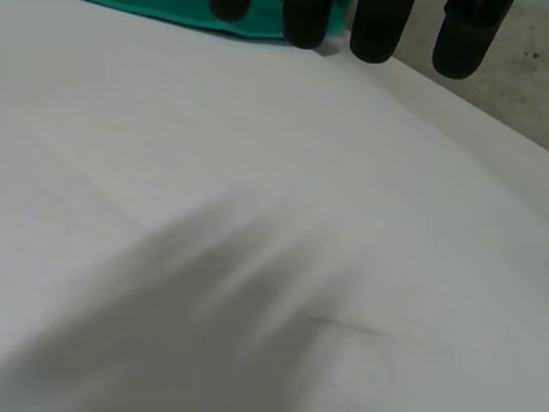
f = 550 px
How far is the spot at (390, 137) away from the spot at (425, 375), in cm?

I'd say 26.0 cm.

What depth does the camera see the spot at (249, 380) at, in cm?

I'd estimate 20.8 cm.

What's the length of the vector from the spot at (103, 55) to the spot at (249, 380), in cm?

That's roughly 25.9 cm.

